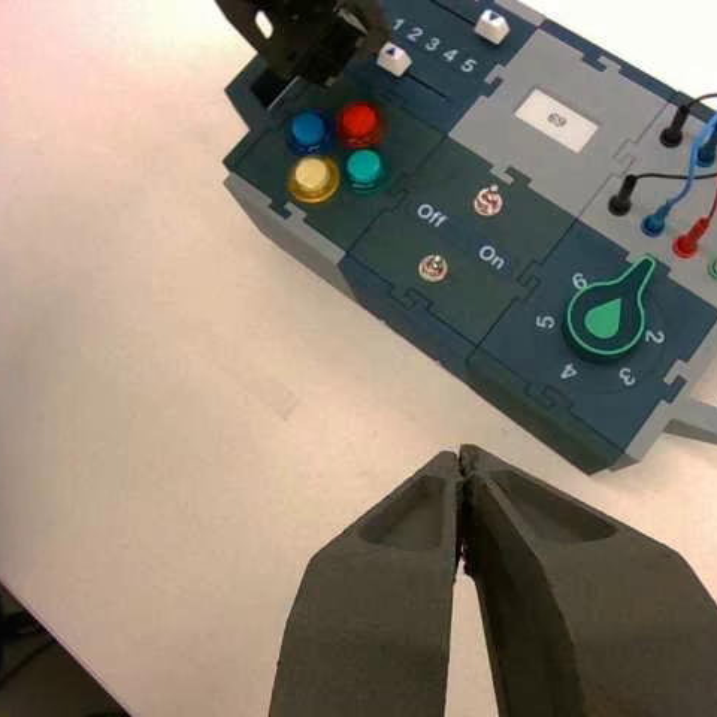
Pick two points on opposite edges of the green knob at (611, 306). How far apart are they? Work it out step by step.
Physical size ~ 4.0 cm
Edges: (571, 299), (644, 313)
Apparent size = sqrt((644 - 571)**2 + (313 - 299)**2) = 74 px
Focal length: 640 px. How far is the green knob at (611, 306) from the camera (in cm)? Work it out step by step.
Depth = focal length * physical size / apparent size = 640 * 4.0 / 74 = 34.6 cm
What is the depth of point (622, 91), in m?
0.400
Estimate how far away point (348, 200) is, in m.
0.399
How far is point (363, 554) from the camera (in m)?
0.085
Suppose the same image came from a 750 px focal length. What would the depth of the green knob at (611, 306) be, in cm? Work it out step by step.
Depth = focal length * physical size / apparent size = 750 * 4.0 / 74 = 40.5 cm
